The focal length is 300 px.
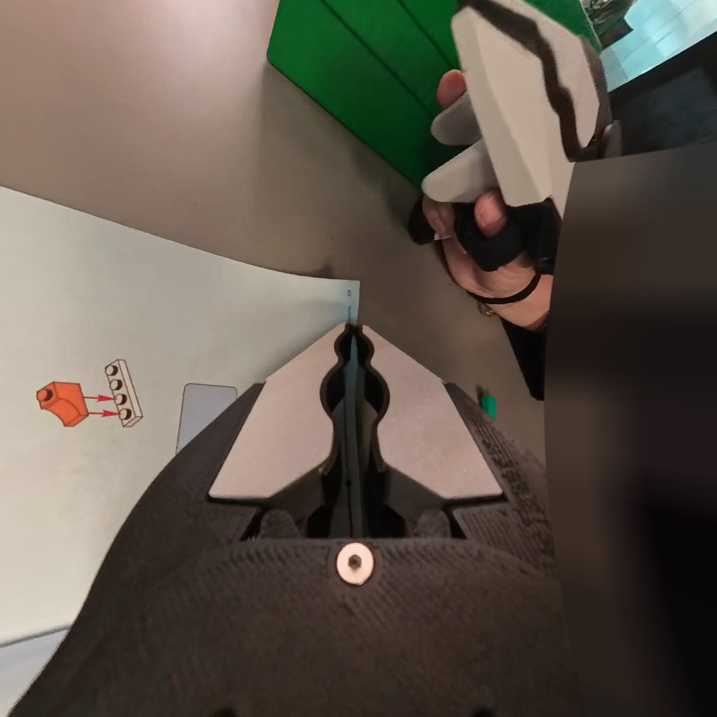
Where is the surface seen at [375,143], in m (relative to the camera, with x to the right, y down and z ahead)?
(0.013, -0.163, 0.229)

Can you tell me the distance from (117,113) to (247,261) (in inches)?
3.04

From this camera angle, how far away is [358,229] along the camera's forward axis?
19.9 cm

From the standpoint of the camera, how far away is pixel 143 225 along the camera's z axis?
121mm

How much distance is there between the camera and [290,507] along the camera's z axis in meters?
0.07

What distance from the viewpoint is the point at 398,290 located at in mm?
206

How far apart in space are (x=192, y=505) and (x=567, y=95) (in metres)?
0.18

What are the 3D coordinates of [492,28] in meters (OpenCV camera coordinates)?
(0.037, -0.092, 0.084)

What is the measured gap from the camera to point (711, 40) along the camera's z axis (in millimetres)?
599

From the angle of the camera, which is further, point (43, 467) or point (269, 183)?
point (269, 183)

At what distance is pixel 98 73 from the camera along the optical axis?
12.7 cm

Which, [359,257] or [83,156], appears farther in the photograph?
[359,257]

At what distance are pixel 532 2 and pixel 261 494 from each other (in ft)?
1.48

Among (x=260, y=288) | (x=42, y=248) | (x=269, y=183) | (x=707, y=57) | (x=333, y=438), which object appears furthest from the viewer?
(x=707, y=57)

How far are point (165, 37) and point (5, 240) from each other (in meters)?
0.14

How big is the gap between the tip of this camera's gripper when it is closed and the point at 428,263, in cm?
11.7

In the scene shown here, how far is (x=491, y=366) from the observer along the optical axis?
0.811 feet

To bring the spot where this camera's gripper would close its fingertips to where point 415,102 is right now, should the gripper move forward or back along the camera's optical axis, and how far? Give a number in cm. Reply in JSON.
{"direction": "forward", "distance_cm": 4.1}

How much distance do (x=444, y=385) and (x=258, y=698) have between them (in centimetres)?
7.9

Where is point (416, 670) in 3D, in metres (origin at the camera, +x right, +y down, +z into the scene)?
(0.008, 0.041, 0.040)

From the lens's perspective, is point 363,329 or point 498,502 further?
point 363,329

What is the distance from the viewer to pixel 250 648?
0.04 m

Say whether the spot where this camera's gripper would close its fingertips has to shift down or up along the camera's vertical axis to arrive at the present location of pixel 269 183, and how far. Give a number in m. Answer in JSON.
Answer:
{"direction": "up", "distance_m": 0.081}

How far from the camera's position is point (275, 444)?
0.08 metres

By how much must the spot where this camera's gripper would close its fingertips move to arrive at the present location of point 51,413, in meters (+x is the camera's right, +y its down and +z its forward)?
(-0.091, 0.031, -0.063)

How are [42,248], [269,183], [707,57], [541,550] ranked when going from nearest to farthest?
[541,550] < [42,248] < [269,183] < [707,57]

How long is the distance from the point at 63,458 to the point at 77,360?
0.03 meters
